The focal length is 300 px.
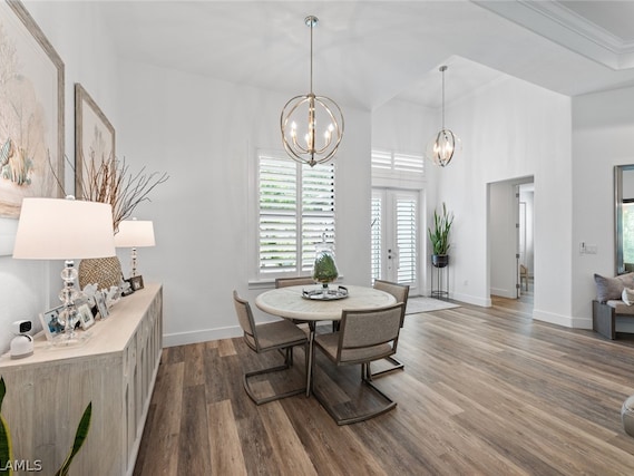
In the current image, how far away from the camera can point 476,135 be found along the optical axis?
5.49 m

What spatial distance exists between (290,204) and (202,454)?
2.90m

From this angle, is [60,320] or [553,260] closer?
[60,320]

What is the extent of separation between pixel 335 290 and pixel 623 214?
4.10m

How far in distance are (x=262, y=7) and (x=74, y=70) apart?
5.03 feet

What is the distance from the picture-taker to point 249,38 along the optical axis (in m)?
2.97

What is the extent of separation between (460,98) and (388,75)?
2.95m

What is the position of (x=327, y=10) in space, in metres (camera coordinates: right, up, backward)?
(0.09, 1.96, -2.57)

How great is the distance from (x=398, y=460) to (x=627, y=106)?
5088mm

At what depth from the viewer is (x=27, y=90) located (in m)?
1.45

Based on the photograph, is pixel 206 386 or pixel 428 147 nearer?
pixel 206 386

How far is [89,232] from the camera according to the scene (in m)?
1.26

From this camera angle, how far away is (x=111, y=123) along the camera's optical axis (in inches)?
122

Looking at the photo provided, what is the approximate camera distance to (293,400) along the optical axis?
93.0 inches

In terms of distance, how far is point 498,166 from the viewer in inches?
201

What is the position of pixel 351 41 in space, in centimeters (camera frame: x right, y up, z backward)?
(35, 196, -298)

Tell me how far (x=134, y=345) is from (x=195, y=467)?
0.78 meters

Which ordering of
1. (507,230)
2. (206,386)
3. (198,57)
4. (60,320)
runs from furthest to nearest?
(507,230) → (198,57) → (206,386) → (60,320)

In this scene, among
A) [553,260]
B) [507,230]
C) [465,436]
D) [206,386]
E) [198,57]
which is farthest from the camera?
[507,230]

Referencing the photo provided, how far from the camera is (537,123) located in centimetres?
452

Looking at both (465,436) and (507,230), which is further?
(507,230)

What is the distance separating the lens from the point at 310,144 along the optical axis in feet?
8.59

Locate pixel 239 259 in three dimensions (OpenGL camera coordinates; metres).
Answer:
(-0.99, -0.27, -3.84)
